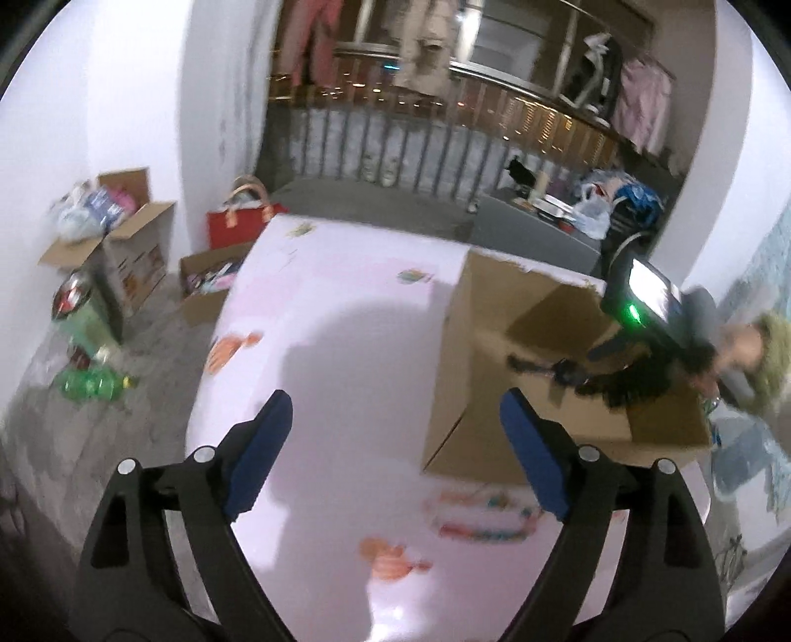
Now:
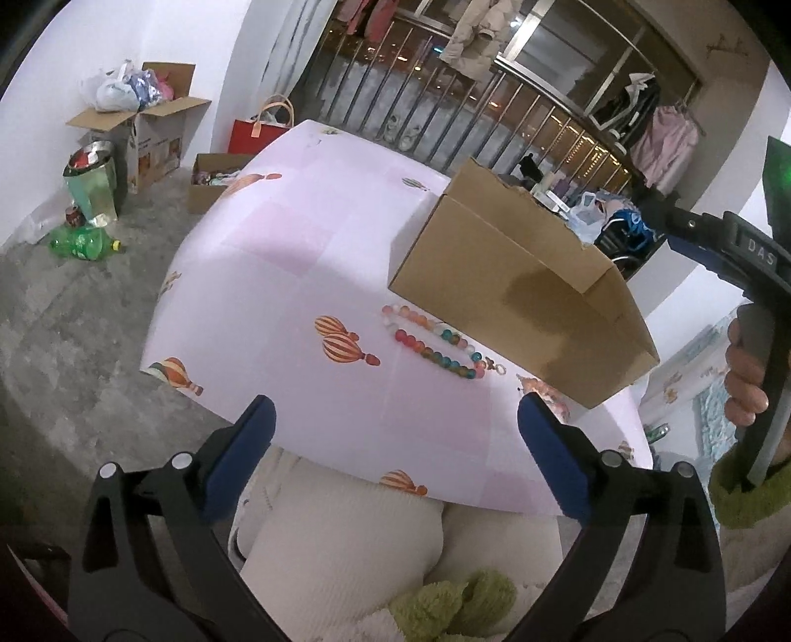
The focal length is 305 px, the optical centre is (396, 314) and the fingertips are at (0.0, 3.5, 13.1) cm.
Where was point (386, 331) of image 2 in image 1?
[432, 528]
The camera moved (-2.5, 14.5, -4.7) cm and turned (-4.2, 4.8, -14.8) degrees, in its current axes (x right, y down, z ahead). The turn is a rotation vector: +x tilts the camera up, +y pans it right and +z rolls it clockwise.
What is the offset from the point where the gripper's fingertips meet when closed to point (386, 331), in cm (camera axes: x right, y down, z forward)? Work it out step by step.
Same point in image 1: (432, 528)
Lens distortion: too large to triangulate
Estimated depth ≈ 26.2 cm
Right of the camera = (x - centre x) * depth / focal length = (386 - 396) * 26.2 / 305 = -0.9 cm
Down from the camera = (y - centre y) * depth / focal length = (331 - 314) * 26.2 / 305 = 1.5 cm
Offset = (right, down, depth) - fingertips = (-0.9, 1.5, 26.2) - (0.0, 3.5, 13.1) = (-0.9, -2.0, 13.1) cm
Would closing now pinch that exact spot? no
